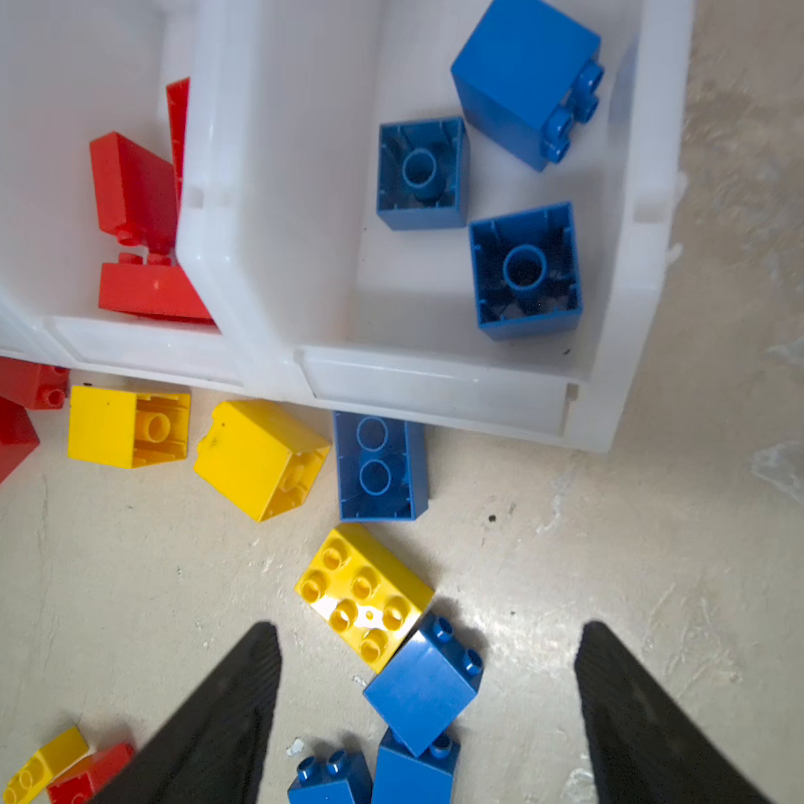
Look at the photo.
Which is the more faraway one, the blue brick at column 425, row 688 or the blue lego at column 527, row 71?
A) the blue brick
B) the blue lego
A

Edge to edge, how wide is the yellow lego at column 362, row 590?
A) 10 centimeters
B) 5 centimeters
B

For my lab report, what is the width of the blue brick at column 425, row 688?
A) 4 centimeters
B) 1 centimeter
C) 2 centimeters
A

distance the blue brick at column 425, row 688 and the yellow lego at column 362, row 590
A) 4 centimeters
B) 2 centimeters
A

